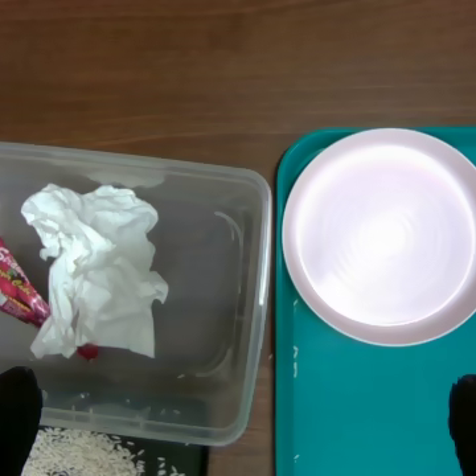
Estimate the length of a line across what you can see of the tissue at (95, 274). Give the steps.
Real size ≈ 12.5 cm
Edge pixels: (90, 193), (101, 345)
Size in the image = √((101 - 90)² + (345 - 193)²) = 152 px
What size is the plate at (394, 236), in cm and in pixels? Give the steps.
Real size ≈ 18.8 cm
Edge pixels: (314, 158), (470, 315)
Size in the image = √((470 - 314)² + (315 - 158)²) = 221 px
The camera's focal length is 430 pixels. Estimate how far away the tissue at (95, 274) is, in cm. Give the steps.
Depth = focal length · real size / size in the image = 430 · 12.5 / 152 = 35.4 cm
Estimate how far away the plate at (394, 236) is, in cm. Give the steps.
Depth = focal length · real size / size in the image = 430 · 18.8 / 221 = 36.6 cm
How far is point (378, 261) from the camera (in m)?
0.382
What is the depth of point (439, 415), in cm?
36.9
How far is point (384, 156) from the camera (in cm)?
38.7
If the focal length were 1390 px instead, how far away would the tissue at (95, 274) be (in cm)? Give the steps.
Depth = focal length · real size / size in the image = 1390 · 12.5 / 152 = 114.3 cm
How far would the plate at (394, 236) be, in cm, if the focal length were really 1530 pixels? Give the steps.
Depth = focal length · real size / size in the image = 1530 · 18.8 / 221 = 130.2 cm
